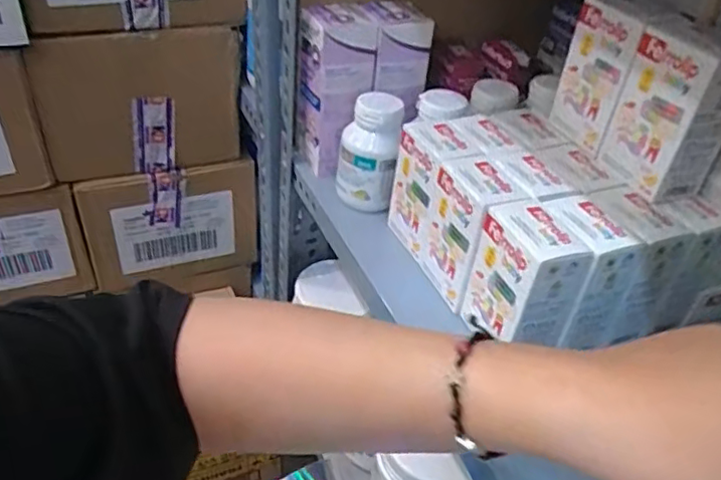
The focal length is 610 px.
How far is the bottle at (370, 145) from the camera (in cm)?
51.1
